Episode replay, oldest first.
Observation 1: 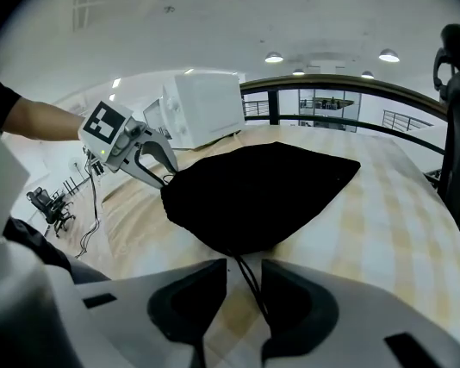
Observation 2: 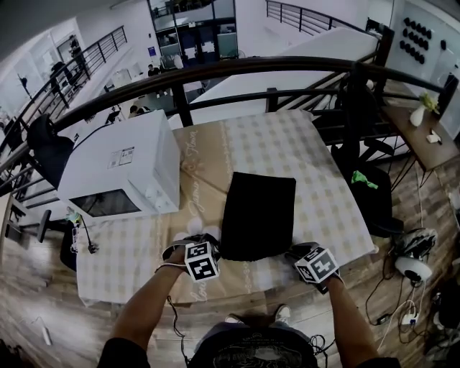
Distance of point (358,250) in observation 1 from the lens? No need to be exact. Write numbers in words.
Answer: Eight centimetres.
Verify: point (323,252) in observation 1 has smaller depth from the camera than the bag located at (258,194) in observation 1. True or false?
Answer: True.
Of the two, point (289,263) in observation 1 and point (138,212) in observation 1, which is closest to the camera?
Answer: Point (289,263) in observation 1.
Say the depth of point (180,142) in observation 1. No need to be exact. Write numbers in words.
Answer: Forty-seven centimetres.
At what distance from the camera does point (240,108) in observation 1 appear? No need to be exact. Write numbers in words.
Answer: Fifty-four centimetres.
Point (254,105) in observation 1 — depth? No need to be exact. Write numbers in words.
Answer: Five hundred seventeen centimetres.
